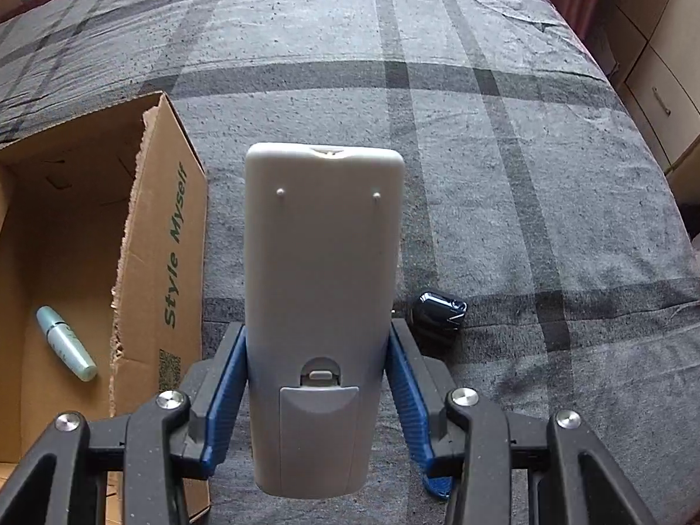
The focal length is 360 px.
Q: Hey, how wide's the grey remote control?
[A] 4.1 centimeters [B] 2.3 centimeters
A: [A] 4.1 centimeters
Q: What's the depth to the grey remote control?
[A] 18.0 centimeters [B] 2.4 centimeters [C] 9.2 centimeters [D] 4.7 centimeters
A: [C] 9.2 centimeters
